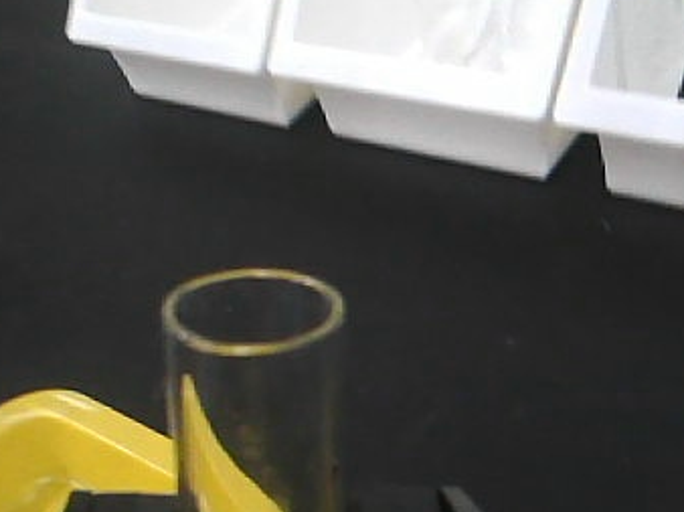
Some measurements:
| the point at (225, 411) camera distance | 3.6 in |
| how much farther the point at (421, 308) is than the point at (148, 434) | 2.7 in |
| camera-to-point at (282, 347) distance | 3.5 in |
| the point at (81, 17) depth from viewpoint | 23.4 in |
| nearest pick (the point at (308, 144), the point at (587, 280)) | The point at (587, 280) |
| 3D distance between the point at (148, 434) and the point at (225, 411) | 11.6 in |
